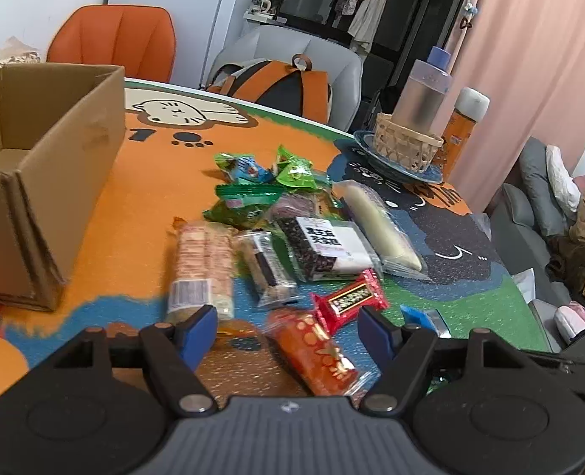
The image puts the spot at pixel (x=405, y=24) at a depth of 2.6 metres.
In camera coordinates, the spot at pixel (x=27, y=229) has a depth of 0.1 metres.
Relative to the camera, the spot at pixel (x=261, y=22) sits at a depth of 1.6 metres.
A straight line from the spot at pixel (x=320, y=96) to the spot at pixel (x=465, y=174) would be 1.4 metres long.
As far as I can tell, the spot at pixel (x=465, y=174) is 1.7 metres from the camera.
